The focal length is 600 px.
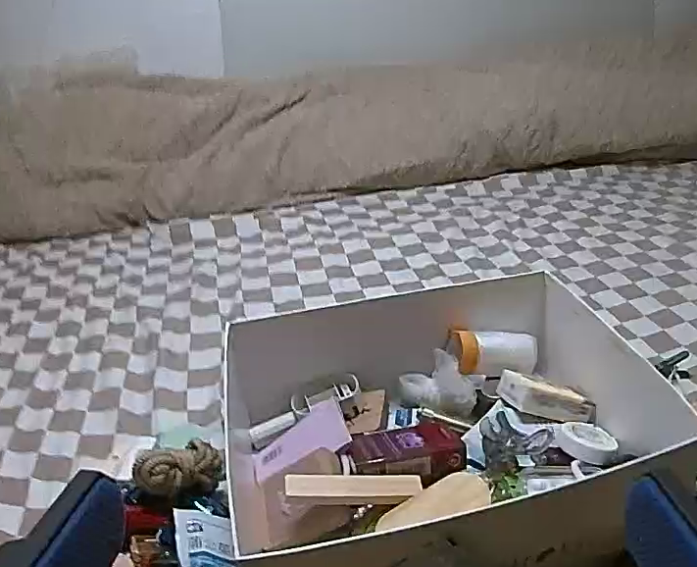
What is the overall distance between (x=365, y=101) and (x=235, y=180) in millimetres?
314

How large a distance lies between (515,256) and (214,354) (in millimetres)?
447

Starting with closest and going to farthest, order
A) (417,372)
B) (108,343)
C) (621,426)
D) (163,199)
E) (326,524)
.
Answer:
(326,524), (621,426), (417,372), (108,343), (163,199)

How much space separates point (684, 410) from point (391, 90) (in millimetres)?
986

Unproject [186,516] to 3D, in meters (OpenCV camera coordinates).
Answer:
(-0.121, 0.171, 0.410)

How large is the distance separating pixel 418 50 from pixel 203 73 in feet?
1.681

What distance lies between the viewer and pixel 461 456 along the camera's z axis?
448 millimetres

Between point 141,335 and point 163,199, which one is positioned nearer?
point 141,335

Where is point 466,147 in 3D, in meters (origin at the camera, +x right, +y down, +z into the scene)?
(0.228, -0.265, 1.138)

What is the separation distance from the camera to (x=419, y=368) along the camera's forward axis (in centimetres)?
56.8

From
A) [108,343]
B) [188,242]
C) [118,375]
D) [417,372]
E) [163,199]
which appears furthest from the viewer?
[163,199]

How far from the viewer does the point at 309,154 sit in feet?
3.724

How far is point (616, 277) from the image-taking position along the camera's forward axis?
775mm

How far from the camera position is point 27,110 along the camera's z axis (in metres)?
1.039

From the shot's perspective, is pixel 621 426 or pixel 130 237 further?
pixel 130 237

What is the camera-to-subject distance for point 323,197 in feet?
3.744

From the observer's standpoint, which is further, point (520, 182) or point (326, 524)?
point (520, 182)

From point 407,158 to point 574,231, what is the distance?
36.6 centimetres

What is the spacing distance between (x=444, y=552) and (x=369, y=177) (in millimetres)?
897

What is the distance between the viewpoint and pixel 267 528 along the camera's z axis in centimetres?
42.1

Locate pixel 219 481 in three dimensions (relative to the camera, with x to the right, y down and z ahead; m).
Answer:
(-0.111, 0.166, 0.483)

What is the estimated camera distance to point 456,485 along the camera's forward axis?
394 millimetres

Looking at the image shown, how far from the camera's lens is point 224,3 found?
4.110 ft
